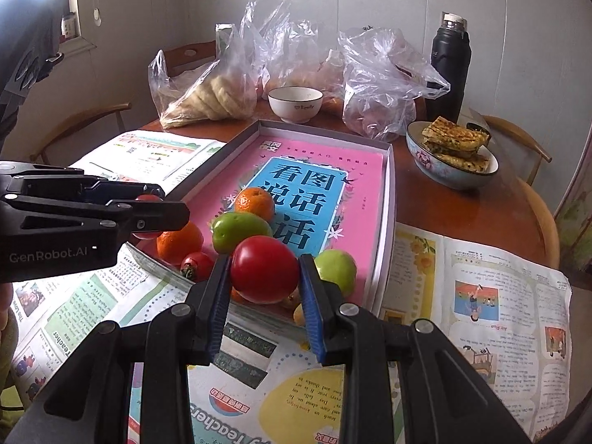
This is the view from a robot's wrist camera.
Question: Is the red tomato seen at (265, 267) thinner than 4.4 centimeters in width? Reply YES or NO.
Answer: YES.

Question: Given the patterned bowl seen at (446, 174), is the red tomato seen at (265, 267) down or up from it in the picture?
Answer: Down.

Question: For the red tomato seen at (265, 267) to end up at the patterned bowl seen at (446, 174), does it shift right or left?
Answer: Right.

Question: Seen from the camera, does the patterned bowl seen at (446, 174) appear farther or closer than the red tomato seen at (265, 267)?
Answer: Farther.

